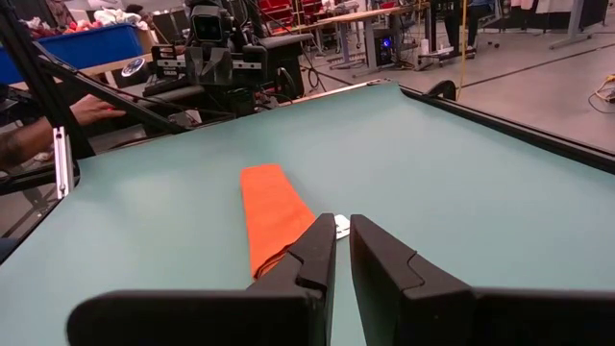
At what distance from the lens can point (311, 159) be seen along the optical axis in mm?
488

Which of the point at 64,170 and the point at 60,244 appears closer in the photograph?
the point at 60,244

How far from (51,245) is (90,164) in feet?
0.793

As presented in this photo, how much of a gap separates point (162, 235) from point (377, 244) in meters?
0.382

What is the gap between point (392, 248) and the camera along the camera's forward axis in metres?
0.076

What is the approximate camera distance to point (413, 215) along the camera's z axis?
329 mm

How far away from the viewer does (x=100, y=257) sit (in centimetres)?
37.5

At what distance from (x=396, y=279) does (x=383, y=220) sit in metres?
0.282

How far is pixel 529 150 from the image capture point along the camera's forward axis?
1.294ft

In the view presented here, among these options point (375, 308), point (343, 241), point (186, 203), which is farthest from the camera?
point (186, 203)

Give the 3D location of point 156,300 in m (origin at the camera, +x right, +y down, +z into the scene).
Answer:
(-0.017, 0.014, 0.035)

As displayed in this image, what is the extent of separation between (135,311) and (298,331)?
0.018 metres

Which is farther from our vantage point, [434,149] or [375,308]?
[434,149]

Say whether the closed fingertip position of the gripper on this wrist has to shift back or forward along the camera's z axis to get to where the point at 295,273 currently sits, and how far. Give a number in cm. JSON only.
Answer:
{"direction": "back", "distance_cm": 4.5}

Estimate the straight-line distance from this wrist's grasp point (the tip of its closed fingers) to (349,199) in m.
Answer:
0.277

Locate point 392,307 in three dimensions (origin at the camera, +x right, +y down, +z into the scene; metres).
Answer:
(0.018, 0.029, 0.066)

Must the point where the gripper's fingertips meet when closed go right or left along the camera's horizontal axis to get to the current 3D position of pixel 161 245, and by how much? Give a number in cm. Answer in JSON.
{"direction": "left", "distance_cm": 19.3}

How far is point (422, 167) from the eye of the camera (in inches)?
16.02

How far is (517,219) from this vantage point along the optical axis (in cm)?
29.1

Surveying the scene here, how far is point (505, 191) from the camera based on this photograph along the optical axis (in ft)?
1.082

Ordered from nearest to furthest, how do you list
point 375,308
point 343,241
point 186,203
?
1. point 375,308
2. point 343,241
3. point 186,203

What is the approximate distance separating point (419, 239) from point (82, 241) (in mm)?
425

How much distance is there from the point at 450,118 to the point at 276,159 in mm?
296

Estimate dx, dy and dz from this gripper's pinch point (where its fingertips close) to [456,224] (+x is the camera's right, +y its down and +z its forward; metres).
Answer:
(0.134, 0.031, 0.194)

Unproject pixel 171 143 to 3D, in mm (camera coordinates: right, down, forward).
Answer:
(-289, -64, 638)

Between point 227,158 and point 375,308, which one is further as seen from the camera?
point 227,158

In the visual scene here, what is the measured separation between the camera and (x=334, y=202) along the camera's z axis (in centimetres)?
38.3
